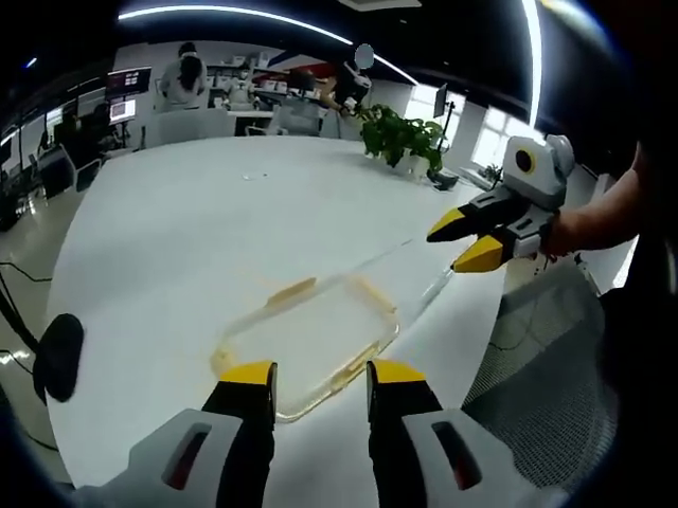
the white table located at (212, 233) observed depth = 30 centimeters.
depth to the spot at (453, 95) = 388 centimeters.
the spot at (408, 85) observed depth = 443 centimeters.
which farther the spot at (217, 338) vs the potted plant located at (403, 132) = The potted plant located at (403, 132).
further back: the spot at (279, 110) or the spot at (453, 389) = The spot at (279, 110).
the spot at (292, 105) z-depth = 261 centimeters.
